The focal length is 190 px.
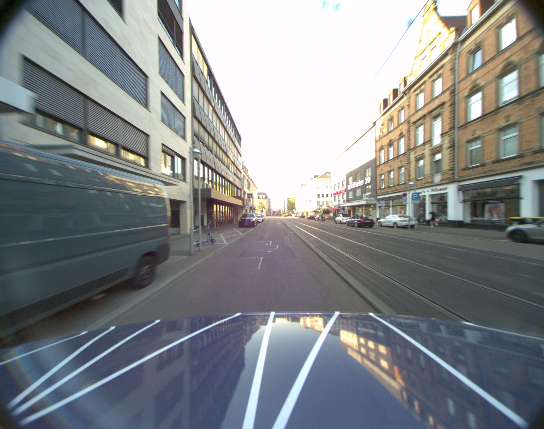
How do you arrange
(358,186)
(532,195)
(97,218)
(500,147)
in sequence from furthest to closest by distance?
(358,186), (500,147), (532,195), (97,218)

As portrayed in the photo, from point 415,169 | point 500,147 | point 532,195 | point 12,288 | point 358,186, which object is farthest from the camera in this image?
point 358,186

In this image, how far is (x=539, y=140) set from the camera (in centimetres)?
1179

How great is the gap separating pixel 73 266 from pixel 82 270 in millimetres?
136

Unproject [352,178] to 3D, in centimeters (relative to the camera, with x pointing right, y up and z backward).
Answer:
(1686, 798, -4038)

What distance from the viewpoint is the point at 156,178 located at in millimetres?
8509

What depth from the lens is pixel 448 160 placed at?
1782 centimetres

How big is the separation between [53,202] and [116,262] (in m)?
1.35

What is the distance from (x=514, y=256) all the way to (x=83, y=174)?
12659 millimetres

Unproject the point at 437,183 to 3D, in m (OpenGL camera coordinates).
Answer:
(16.12, 3.26, -18.69)

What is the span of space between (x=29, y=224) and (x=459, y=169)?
24.7 metres

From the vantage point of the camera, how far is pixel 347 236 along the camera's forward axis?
12327 millimetres

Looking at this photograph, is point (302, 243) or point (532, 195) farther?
point (532, 195)

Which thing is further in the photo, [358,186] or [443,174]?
[358,186]

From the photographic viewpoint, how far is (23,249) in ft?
6.95

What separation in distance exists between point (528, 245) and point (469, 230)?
263 inches

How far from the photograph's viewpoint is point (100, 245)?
3.06 metres

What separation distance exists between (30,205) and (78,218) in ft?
1.80

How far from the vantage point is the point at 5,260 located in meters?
1.97

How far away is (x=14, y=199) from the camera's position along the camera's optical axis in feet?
6.84

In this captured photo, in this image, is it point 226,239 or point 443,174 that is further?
point 443,174

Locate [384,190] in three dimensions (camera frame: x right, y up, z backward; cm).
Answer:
(1676, 392, -2869)

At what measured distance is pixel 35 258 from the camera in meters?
2.24
